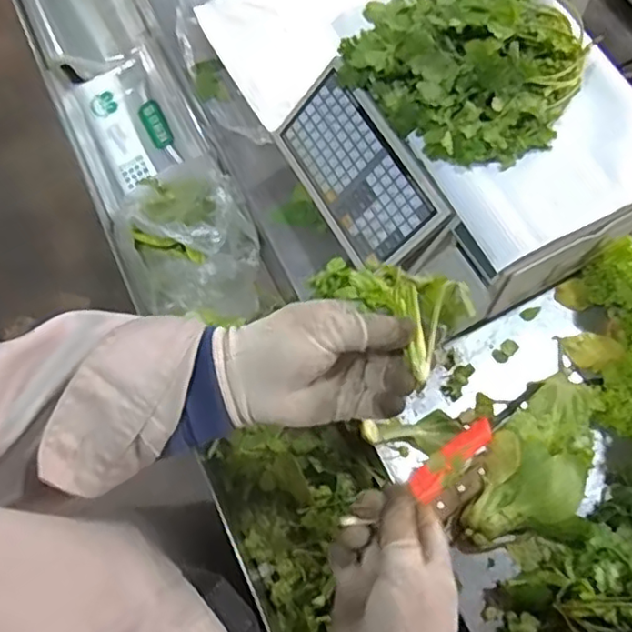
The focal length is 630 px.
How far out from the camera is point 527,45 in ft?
2.19

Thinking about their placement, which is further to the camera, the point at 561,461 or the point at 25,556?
the point at 561,461

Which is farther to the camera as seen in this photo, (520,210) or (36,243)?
(36,243)

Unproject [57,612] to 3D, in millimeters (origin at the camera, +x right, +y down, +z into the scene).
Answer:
(-122, 140, 302)

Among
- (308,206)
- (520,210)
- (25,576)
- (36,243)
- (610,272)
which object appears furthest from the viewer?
(36,243)

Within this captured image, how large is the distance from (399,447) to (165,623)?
43.8 centimetres

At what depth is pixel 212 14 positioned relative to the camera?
928 millimetres

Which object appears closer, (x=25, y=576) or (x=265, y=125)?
(x=25, y=576)

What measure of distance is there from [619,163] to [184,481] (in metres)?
1.03

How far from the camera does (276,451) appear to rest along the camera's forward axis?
815 millimetres

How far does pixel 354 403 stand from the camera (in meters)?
0.46

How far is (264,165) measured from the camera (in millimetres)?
930

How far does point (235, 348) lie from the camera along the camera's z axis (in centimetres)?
41.7

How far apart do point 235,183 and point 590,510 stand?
2.036 ft

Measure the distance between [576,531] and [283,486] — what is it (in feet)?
1.15

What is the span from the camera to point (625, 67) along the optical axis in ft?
3.15

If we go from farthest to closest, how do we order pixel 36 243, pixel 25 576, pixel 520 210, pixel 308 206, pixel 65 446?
pixel 36 243 → pixel 308 206 → pixel 520 210 → pixel 65 446 → pixel 25 576

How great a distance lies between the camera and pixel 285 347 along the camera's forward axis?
0.41 m

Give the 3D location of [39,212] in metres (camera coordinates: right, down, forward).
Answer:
(-0.730, -0.274, 1.667)

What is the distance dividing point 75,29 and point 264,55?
430mm

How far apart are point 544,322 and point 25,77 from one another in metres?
1.53

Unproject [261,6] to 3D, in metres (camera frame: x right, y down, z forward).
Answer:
(-0.081, -0.460, 0.927)

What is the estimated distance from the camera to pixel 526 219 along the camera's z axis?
67.5 cm
